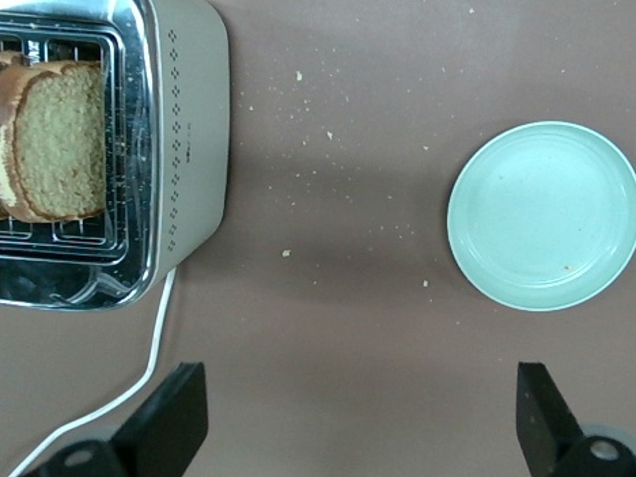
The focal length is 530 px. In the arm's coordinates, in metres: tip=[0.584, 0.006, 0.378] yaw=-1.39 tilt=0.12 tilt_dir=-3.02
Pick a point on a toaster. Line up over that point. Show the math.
Toaster: at (44, 2)
Going straight down, the gripper lands at: (389, 156)
Error right in the picture ≈ -0.215 m
Error up in the picture ≈ 0.138 m
Picture right, in the arm's axes = (cos(yaw), sin(yaw)) = (cos(-1.39), sin(-1.39)) = (0.180, -0.984)
Picture up, in the arm's axes = (-sin(yaw), cos(yaw)) = (0.984, 0.180)
Move = error right × picture right + error up × picture up = -0.215 × (0.180, -0.984) + 0.138 × (0.984, 0.180) = (0.097, 0.236) m
New position = tip + move = (0.584, 0.006) + (0.097, 0.236) = (0.681, 0.242) m
Distance to move = √(0.097² + 0.236²) = 0.255 m
Lined up before moving (within 0.02 m)? 0.255 ≥ 0.02, so no
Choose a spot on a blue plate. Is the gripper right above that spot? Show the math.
Blue plate: at (545, 212)
Going straight down, the gripper lands at: (389, 156)
Error right in the picture ≈ 0.161 m
Error up in the picture ≈ -0.063 m
Picture right, in the arm's axes = (cos(yaw), sin(yaw)) = (cos(-1.39), sin(-1.39)) = (0.180, -0.984)
Picture up, in the arm's axes = (-sin(yaw), cos(yaw)) = (0.984, 0.180)
Move = error right × picture right + error up × picture up = 0.161 × (0.180, -0.984) + (-0.063) × (0.984, 0.180) = (-0.033, -0.170) m
New position = tip + move = (0.584, 0.006) + (-0.033, -0.170) = (0.551, -0.164) m
Distance to move = √((-0.033)² + (-0.170)²) = 0.173 m
Lined up (within 0.02 m)? 0.173 ≥ 0.02, so no
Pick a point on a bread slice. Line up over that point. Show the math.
Bread slice: at (46, 127)
Going straight down, the gripper lands at: (389, 156)
Error right in the picture ≈ -0.210 m
Error up in the picture ≈ 0.060 m
Picture right, in the arm's axes = (cos(yaw), sin(yaw)) = (cos(-1.39), sin(-1.39)) = (0.180, -0.984)
Picture up, in the arm's axes = (-sin(yaw), cos(yaw)) = (0.984, 0.180)
Move = error right × picture right + error up × picture up = -0.210 × (0.180, -0.984) + 0.060 × (0.984, 0.180) = (0.021, 0.217) m
New position = tip + move = (0.584, 0.006) + (0.021, 0.217) = (0.605, 0.223) m
Distance to move = √(0.021² + 0.217²) = 0.218 m
Lined up before moving (within 0.02 m)? 0.218 ≥ 0.02, so no
